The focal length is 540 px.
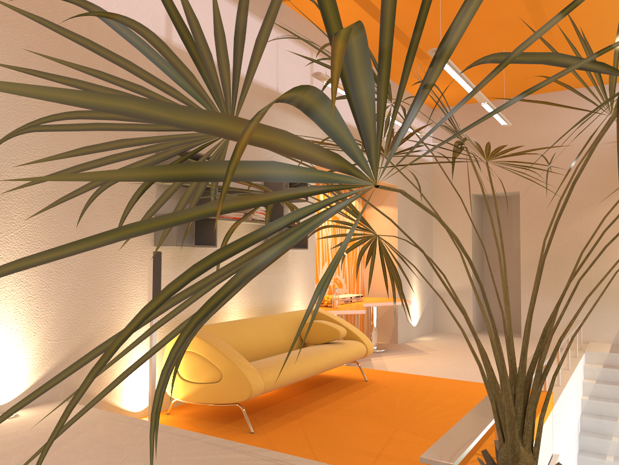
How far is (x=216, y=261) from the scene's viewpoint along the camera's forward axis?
2.07 feet

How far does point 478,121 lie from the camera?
2.56 ft

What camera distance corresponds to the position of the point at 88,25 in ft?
12.8

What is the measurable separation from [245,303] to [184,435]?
8.14ft

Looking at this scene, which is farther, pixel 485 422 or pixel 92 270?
pixel 92 270

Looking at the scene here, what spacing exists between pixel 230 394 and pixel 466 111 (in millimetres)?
7920

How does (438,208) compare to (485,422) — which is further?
(438,208)

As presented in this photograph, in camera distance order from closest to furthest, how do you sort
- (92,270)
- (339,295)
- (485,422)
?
(485,422)
(92,270)
(339,295)

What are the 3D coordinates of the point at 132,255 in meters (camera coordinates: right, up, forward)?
(-1.39, -0.18, 4.21)

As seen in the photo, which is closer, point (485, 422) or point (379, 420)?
point (485, 422)

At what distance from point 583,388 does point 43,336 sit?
7199 millimetres

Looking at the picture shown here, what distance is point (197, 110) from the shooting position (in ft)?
1.33

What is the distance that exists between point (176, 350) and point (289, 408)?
4.15 metres

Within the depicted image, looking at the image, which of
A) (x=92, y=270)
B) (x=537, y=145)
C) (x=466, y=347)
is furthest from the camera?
(x=537, y=145)

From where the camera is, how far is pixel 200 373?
13.4 feet

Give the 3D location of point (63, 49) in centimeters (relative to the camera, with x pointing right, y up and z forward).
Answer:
(-171, 127, 373)

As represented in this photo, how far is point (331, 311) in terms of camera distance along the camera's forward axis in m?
6.65

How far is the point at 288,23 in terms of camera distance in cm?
616

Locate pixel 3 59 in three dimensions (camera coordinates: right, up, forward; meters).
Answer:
(-1.93, 1.09, 3.37)

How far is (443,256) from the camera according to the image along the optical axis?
33.6ft

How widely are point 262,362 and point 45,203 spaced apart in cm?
203

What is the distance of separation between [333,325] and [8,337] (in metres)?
2.92

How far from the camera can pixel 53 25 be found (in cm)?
121
